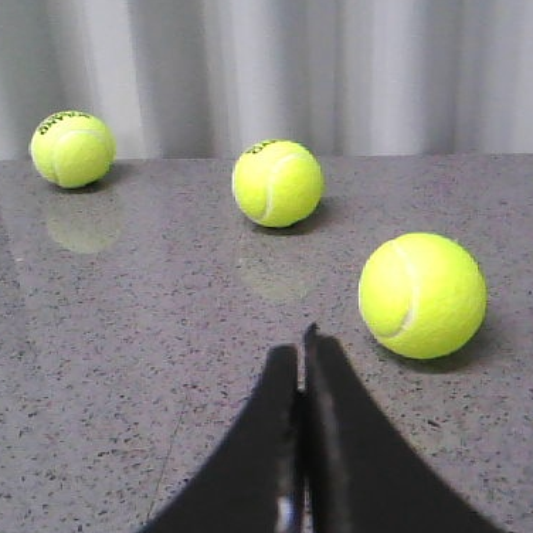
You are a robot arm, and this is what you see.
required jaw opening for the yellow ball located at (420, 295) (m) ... 0.067
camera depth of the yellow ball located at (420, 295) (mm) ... 351
